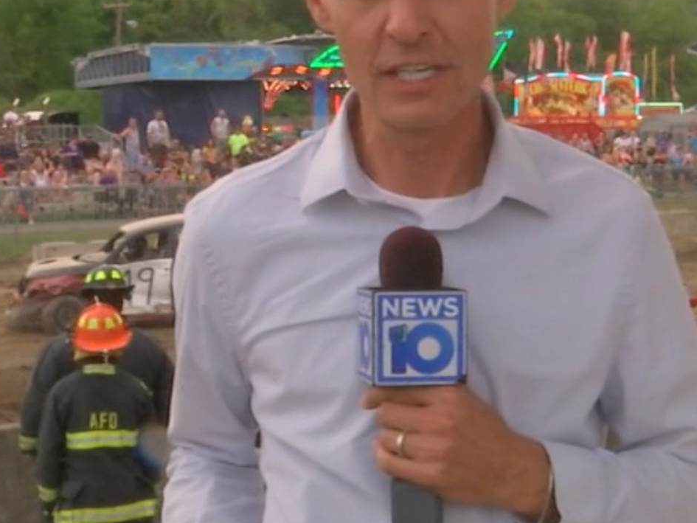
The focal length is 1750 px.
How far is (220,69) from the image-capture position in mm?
54762

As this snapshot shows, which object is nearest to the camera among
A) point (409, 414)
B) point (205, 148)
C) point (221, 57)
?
point (409, 414)

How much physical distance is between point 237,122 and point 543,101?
50.0ft

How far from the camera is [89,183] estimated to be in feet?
117

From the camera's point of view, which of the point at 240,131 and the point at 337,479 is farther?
the point at 240,131

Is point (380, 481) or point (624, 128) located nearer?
point (380, 481)

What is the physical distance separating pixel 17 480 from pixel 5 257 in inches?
787

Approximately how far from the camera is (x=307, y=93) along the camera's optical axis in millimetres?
70023

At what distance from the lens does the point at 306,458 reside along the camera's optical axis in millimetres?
2259

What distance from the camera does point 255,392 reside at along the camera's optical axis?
235 cm

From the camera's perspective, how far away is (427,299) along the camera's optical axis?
2.04 meters

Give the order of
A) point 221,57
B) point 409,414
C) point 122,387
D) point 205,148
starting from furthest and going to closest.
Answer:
point 221,57, point 205,148, point 122,387, point 409,414

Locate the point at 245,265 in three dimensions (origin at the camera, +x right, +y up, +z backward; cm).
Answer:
(-14, 0, -233)

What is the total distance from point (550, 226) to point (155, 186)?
32.6 m

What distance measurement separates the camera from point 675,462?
2302mm

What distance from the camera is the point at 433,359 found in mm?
2054

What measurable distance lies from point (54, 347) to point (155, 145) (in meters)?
34.7

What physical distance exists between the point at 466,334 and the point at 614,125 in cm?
6574

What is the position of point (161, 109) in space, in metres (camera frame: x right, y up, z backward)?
(-5.92, 4.83, -55.69)

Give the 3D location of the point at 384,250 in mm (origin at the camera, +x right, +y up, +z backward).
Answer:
(44, 14, -2137)

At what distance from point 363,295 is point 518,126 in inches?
15.8

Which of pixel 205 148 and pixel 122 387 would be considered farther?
pixel 205 148

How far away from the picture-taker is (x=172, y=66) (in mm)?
54181
